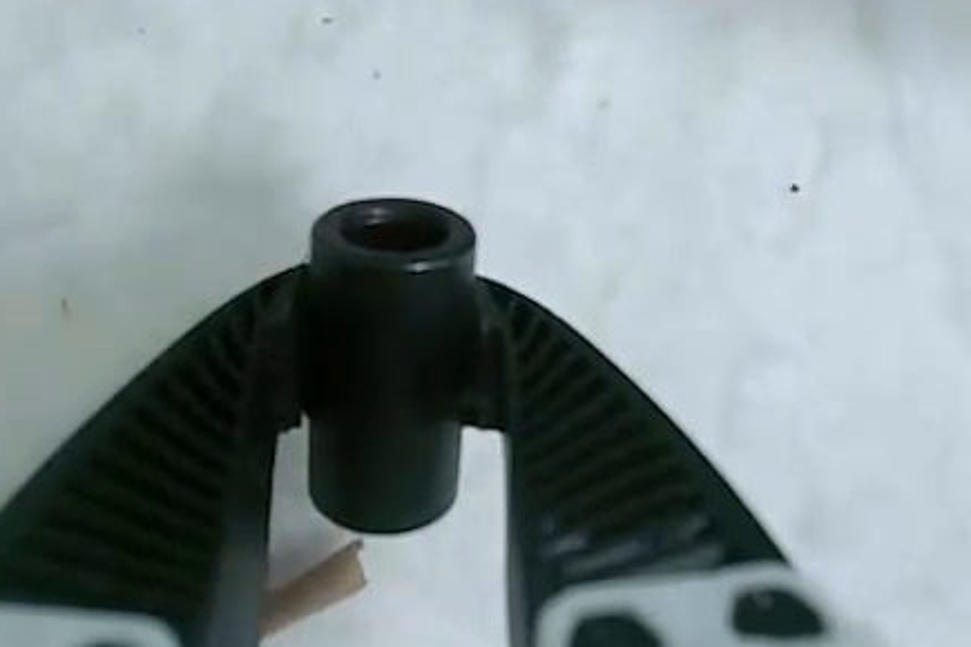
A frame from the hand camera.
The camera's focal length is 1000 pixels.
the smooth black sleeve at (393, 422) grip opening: 2.5 cm
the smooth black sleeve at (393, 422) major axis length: 4.0 cm
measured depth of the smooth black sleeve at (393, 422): 11.6 cm
